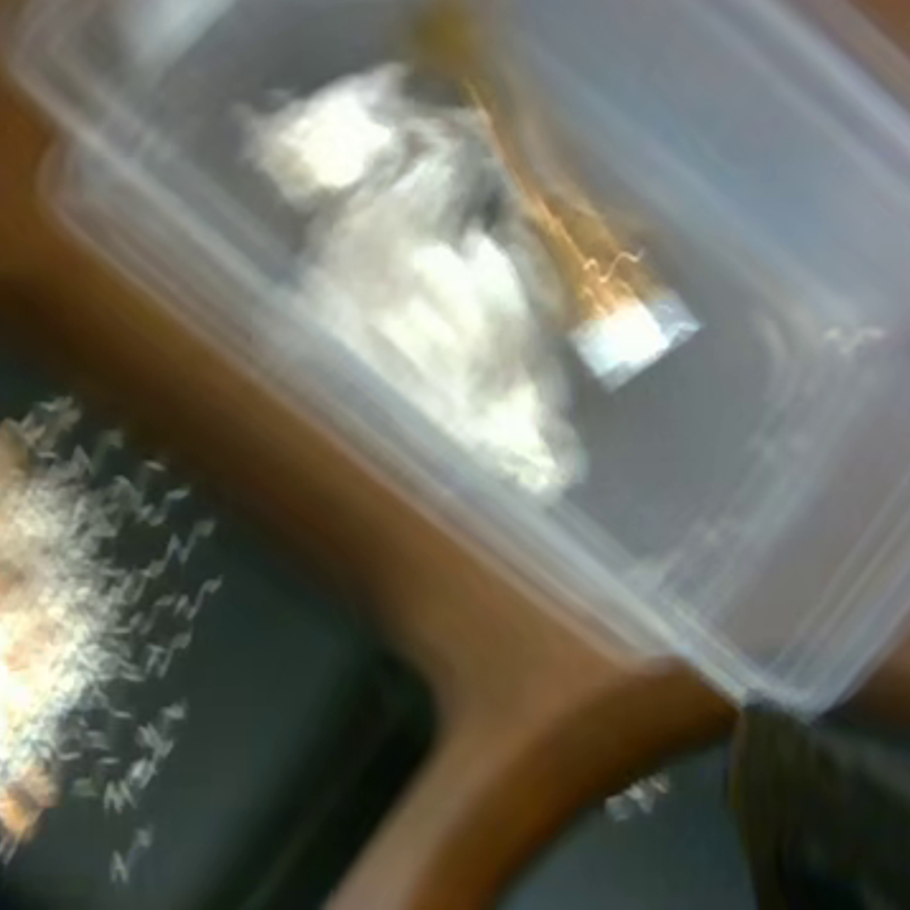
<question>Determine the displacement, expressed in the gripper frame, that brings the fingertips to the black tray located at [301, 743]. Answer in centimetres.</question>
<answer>left by 1.4 cm, down by 17.4 cm, forward by 17.2 cm</answer>
